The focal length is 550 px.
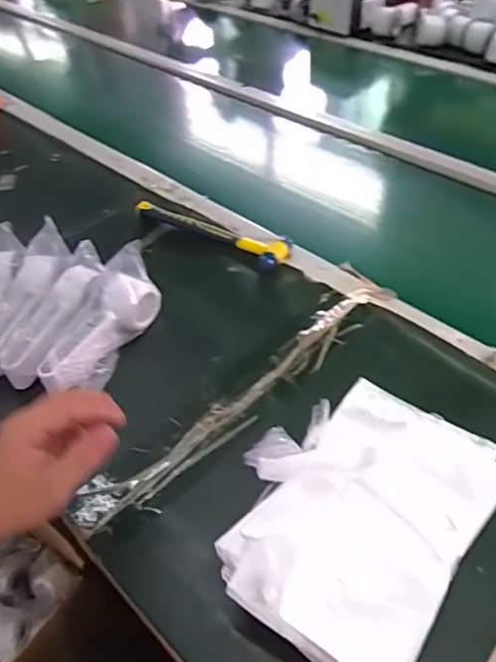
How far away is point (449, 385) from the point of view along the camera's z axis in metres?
0.55

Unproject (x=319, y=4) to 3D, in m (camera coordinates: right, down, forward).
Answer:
(0.168, -0.762, 1.301)

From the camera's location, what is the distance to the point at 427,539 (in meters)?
0.41

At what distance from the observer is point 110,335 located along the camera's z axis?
1.995 ft

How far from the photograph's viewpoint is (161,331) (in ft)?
2.16

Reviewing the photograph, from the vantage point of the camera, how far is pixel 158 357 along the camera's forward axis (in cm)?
62.3

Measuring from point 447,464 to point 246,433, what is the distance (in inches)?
7.60

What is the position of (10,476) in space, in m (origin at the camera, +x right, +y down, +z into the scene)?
(-0.169, 0.103, 0.383)

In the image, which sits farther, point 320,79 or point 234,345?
point 320,79

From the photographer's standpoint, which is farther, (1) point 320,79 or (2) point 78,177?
(1) point 320,79

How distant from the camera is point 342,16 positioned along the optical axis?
1.28 meters

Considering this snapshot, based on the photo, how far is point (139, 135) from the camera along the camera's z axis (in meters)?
1.70

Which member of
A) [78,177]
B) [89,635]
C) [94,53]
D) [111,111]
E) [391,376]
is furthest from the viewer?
[111,111]

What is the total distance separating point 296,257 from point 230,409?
0.26m

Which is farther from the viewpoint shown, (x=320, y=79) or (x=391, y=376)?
(x=320, y=79)

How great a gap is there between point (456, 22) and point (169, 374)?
3.501ft

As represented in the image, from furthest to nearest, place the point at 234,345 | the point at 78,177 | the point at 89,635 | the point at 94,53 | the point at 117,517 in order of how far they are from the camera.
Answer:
1. the point at 94,53
2. the point at 78,177
3. the point at 89,635
4. the point at 234,345
5. the point at 117,517

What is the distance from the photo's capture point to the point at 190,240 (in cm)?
77.6

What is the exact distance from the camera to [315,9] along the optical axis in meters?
1.31

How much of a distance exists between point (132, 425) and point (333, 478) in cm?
22.4

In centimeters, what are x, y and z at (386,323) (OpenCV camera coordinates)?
(15.2, -0.8, 60.7)

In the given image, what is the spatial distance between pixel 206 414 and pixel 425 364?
0.759ft

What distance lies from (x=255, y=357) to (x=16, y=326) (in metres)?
0.27
